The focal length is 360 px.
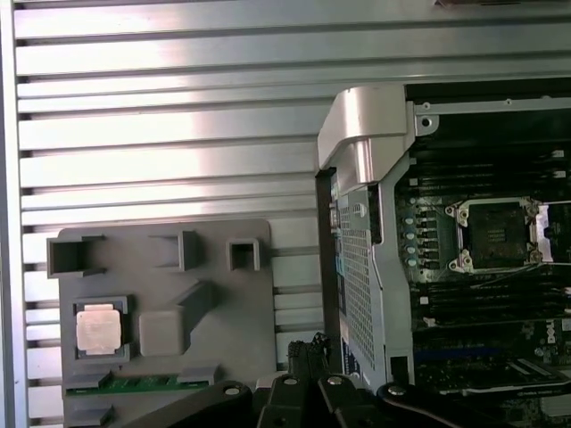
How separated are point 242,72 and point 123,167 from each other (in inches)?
6.34

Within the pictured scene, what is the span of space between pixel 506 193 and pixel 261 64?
11.31 inches

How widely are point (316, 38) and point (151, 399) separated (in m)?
0.42

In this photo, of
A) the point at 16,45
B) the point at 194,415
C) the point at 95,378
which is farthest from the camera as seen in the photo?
the point at 16,45

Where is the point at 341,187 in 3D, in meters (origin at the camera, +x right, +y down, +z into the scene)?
(0.050, -0.027, 0.310)

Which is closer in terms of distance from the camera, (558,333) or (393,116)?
(393,116)

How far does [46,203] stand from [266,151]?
0.24 meters

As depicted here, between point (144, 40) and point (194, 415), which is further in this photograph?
point (144, 40)

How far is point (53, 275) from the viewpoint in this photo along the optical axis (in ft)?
1.06

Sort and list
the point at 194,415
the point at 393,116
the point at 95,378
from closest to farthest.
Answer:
the point at 194,415
the point at 393,116
the point at 95,378

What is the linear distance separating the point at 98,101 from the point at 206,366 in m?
0.30

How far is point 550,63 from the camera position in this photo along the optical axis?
38.0cm

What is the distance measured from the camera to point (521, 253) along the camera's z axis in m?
0.35

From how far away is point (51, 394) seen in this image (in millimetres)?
363

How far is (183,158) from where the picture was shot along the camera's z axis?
37.3cm

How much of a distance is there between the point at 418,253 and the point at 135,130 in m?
0.32

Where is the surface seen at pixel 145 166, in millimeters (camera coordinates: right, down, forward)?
(-146, -56, 372)

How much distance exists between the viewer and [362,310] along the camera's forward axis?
255 millimetres

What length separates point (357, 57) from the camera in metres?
0.38

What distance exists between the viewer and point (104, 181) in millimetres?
372

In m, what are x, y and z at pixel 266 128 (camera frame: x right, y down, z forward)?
(-0.019, -0.095, 0.375)

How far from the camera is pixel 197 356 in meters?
0.36

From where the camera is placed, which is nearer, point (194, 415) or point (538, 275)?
point (194, 415)
